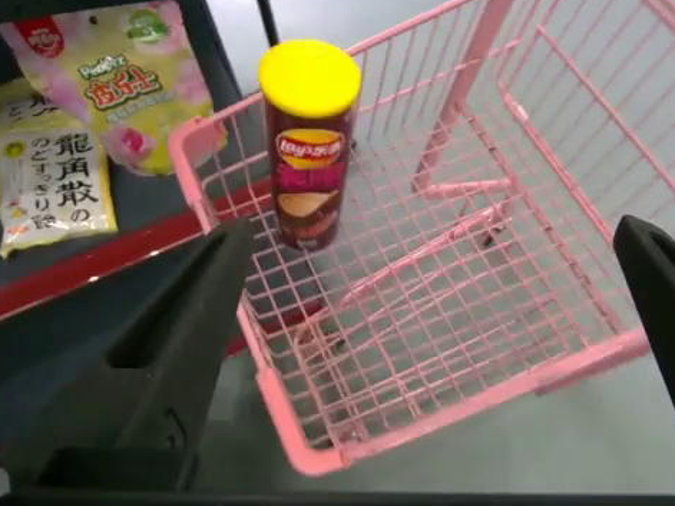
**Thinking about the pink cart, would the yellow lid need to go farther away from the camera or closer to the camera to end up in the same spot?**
farther

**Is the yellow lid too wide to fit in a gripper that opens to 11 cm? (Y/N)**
N

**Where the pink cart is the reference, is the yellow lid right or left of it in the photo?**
left

